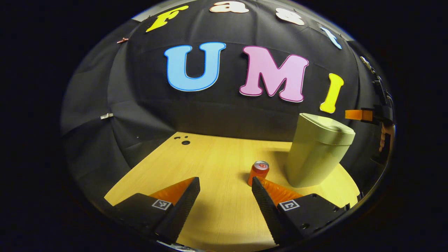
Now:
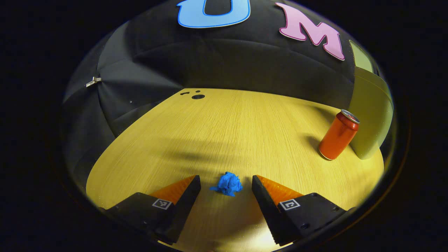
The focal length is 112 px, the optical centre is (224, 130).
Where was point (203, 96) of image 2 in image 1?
[189, 142]
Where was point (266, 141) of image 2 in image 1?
[215, 175]
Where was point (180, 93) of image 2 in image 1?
[173, 137]
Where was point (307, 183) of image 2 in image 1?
[231, 197]
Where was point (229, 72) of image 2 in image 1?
[205, 124]
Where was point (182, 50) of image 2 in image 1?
[173, 106]
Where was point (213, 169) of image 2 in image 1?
hidden
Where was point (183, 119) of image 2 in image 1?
[175, 160]
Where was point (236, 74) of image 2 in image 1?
[211, 126]
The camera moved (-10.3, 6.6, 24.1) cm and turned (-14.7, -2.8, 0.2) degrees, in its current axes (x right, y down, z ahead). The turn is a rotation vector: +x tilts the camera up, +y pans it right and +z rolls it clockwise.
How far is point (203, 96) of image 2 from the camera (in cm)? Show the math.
Same point in image 1: (189, 142)
Lens distortion: too large to triangulate
Estimated depth ≈ 44.1 cm
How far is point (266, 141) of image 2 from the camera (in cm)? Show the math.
Same point in image 1: (215, 175)
Lens distortion: too large to triangulate
Estimated depth ≈ 22.5 cm
